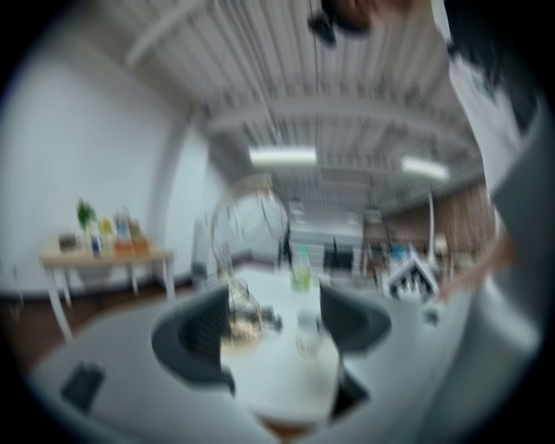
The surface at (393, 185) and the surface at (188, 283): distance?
5.96 meters
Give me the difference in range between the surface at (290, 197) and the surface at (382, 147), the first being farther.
3.14 meters
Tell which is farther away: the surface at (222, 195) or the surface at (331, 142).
the surface at (222, 195)
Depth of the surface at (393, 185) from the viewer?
3.35 meters
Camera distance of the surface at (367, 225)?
4.61 meters
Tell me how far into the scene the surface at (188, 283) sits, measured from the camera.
1.83 meters
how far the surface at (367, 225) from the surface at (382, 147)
3.29 meters
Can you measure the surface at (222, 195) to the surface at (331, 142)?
2.86 meters
